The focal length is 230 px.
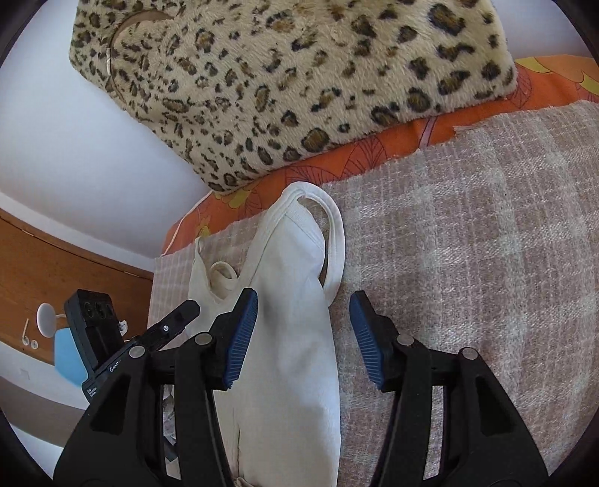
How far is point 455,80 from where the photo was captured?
9.6cm

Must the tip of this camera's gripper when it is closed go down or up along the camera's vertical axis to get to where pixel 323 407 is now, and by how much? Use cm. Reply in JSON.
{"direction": "down", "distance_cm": 5.8}

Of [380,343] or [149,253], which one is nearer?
[380,343]

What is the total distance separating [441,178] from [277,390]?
15.6 cm

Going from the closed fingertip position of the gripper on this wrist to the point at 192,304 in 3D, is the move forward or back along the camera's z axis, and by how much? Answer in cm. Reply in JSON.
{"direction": "forward", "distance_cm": 6.6}

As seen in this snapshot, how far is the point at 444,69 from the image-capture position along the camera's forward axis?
9.3 centimetres

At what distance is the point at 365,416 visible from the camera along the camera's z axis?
0.313 feet

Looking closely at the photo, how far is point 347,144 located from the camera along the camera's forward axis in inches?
6.88

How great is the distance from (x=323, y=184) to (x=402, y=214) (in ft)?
0.235

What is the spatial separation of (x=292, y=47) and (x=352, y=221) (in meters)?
0.131

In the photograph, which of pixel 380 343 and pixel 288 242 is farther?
pixel 288 242

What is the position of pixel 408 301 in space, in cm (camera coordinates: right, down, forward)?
(5.5, 3.3, 10.6)

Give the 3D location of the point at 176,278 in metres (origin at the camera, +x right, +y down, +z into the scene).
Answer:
(-0.212, 0.072, 0.351)

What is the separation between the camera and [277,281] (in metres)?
0.125

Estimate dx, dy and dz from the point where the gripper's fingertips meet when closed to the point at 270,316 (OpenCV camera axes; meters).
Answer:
(-0.018, 0.008, -0.006)

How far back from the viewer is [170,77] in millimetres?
160

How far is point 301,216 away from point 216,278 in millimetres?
141

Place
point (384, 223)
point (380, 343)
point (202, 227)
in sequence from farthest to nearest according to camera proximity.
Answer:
1. point (202, 227)
2. point (384, 223)
3. point (380, 343)

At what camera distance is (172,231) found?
1.608ft

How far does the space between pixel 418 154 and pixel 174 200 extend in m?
0.573

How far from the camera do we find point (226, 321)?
0.091 metres

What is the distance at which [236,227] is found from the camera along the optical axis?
24.9 cm

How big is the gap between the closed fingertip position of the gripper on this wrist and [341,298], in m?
0.024

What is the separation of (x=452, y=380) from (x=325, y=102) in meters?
0.178

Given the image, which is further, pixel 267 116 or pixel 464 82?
pixel 267 116

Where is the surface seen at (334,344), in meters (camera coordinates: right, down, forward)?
(0.020, 0.064, 0.127)

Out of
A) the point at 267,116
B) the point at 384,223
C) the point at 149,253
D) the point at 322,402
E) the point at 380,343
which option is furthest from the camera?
the point at 149,253
